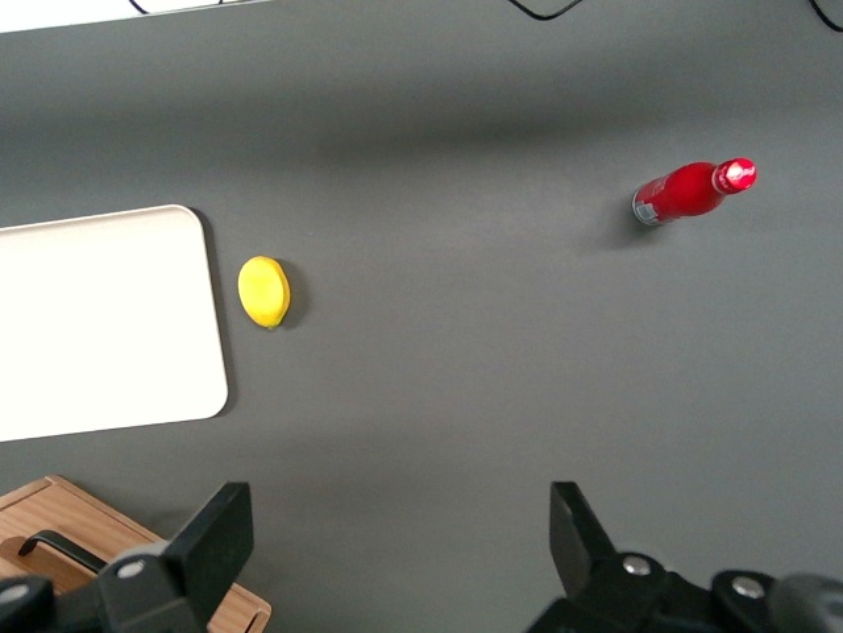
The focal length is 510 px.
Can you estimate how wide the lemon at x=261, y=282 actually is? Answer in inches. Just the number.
2.3

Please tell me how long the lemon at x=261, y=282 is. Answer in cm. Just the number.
8.4

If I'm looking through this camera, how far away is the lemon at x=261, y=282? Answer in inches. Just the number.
23.7

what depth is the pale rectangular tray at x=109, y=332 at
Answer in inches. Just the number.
25.5

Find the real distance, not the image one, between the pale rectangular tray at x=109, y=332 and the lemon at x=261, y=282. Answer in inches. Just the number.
8.8

